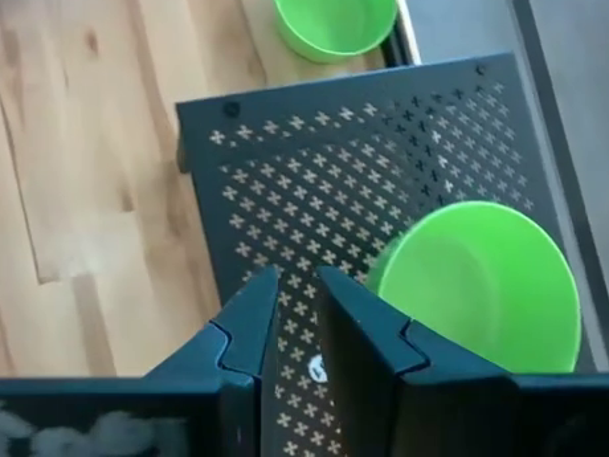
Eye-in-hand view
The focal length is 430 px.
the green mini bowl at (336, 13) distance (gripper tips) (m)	0.394
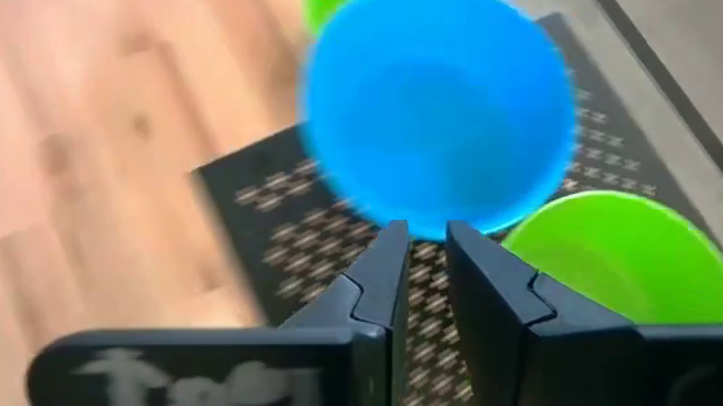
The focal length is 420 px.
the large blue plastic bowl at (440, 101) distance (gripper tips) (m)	0.114
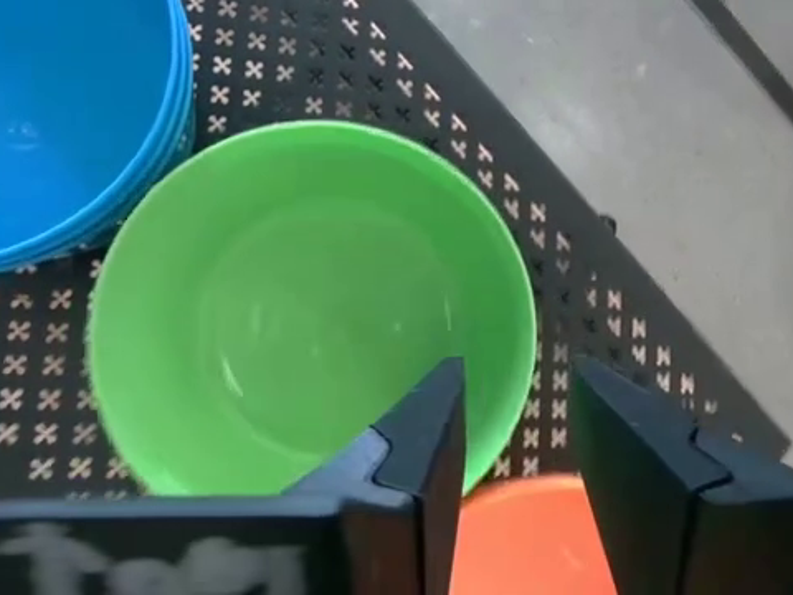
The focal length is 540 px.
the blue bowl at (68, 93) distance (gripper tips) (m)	0.190
